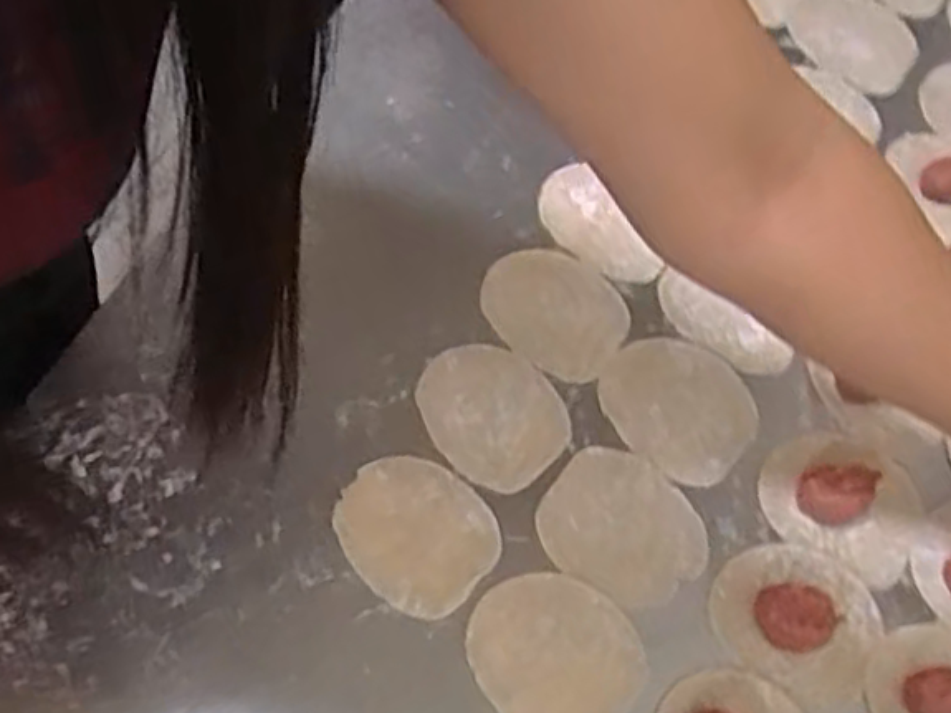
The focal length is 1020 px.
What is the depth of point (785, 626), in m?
0.49
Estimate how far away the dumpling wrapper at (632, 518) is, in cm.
51.3
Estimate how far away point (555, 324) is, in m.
0.56
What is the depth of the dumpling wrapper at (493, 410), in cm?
53.0
